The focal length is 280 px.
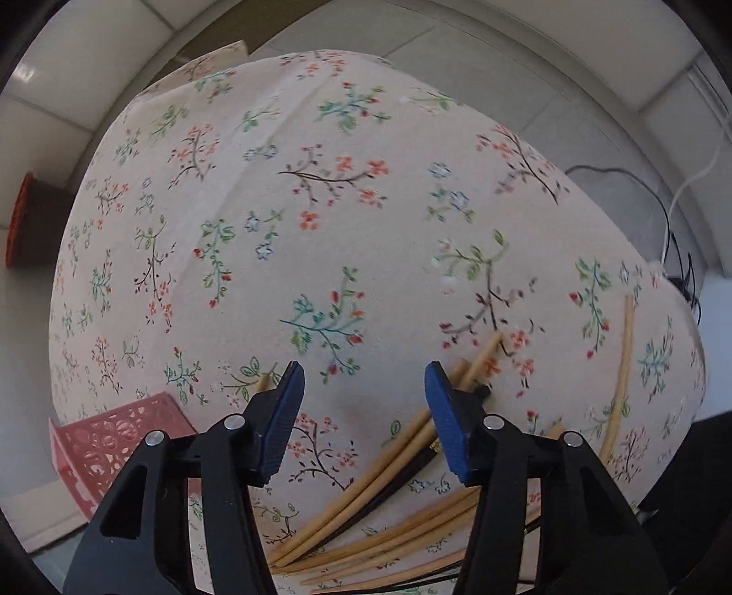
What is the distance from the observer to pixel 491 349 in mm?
128

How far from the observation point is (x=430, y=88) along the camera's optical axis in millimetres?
134

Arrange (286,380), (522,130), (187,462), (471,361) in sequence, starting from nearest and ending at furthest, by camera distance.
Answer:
1. (187,462)
2. (286,380)
3. (471,361)
4. (522,130)

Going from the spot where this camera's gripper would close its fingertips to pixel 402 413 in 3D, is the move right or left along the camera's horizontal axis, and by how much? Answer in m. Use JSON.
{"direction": "right", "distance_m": 0.019}

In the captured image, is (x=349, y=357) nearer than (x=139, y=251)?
Yes

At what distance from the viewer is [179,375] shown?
0.16 m

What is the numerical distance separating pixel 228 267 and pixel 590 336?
8.24 inches

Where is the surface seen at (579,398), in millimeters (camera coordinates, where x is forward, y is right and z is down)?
(119, 121, 56)

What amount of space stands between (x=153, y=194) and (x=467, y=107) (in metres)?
0.23

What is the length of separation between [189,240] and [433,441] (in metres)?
0.19

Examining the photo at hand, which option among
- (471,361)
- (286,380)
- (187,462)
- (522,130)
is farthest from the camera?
(522,130)

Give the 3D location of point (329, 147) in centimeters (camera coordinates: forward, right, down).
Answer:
(14.0, -2.0, -8.4)

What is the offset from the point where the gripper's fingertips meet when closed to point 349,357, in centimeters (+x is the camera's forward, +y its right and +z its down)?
(0.8, -0.8, -0.6)

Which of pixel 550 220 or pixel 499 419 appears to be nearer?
pixel 499 419

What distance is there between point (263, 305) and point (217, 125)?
138 millimetres

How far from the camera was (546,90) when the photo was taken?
13.86 inches

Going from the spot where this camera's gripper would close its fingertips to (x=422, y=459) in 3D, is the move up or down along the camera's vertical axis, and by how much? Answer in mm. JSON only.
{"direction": "down", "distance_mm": 49}

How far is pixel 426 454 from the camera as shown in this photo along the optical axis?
5.07 inches

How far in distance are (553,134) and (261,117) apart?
19.05 inches

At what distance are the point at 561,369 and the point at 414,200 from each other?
0.12 m

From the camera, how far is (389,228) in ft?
0.44

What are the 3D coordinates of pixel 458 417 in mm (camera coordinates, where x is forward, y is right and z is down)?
(81, 30, 38)

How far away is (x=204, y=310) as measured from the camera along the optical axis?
151mm

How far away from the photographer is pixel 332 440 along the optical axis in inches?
5.49

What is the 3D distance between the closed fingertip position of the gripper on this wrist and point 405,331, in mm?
27

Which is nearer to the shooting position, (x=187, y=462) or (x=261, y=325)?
(x=187, y=462)

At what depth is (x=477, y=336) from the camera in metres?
0.13
